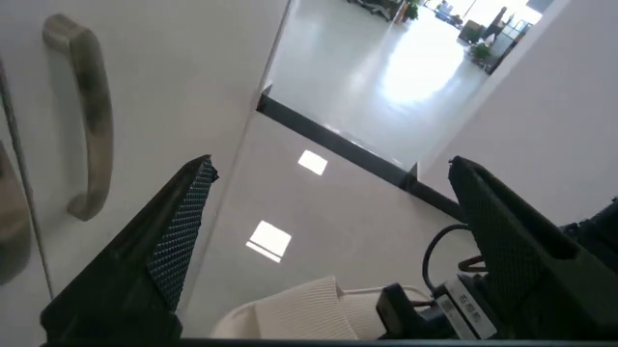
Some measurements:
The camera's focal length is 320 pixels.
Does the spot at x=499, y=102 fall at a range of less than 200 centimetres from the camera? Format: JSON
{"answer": true}
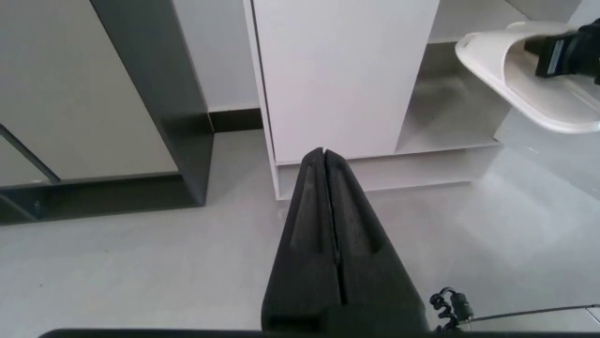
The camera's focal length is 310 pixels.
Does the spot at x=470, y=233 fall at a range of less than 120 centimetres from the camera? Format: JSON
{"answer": true}
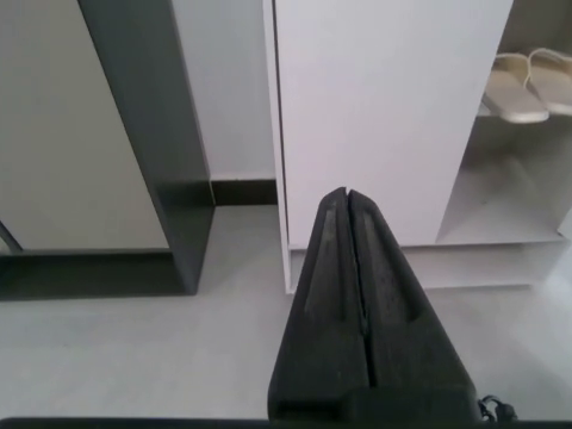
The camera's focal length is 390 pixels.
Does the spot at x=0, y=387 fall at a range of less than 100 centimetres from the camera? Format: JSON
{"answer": true}
